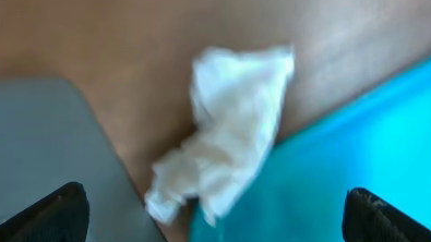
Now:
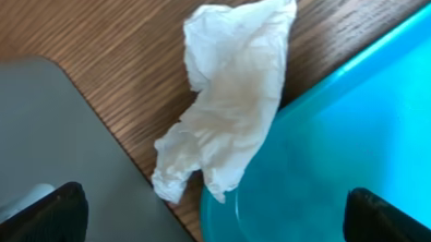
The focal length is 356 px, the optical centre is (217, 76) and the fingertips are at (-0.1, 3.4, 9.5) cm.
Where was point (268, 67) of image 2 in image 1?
[266, 113]
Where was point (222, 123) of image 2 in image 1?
[220, 156]
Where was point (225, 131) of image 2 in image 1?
[222, 163]
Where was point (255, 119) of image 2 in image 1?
[251, 155]
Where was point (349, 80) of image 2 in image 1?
[330, 132]
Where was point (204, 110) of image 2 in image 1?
[206, 143]
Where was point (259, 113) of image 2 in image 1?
[254, 151]
